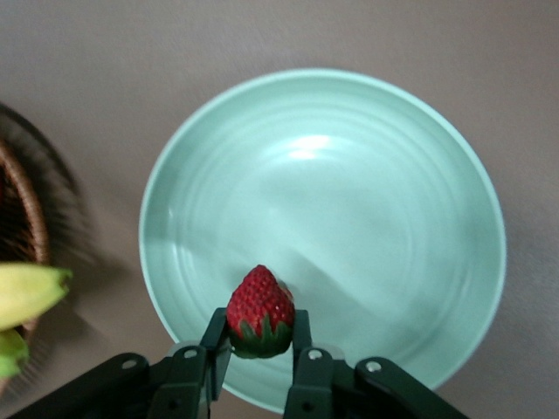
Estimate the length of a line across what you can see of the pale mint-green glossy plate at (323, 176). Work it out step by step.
True size ≈ 19.0 cm
Opposite edges: (147, 185), (505, 250)
Apparent size = √((505 - 147)² + (250 - 185)²) = 364 px
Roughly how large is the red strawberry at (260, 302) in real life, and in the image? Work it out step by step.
True size ≈ 4.1 cm
Opposite edges: (260, 265), (260, 357)
Apparent size = 357 - 265 = 92 px
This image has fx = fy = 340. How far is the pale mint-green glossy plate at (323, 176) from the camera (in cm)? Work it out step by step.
Depth = focal length · true size / apparent size = 340 · 19.0 / 364 = 17.7 cm
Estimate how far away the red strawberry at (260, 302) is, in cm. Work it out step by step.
Depth = focal length · true size / apparent size = 340 · 4.1 / 92 = 15.2 cm
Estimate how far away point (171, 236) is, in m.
0.207
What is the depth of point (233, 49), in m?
0.195
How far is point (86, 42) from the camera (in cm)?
21.0
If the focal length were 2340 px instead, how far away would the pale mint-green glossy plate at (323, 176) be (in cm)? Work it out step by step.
Depth = focal length · true size / apparent size = 2340 · 19.0 / 364 = 122.1 cm
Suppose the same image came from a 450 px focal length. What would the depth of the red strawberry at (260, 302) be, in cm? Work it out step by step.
Depth = focal length · true size / apparent size = 450 · 4.1 / 92 = 20.1 cm
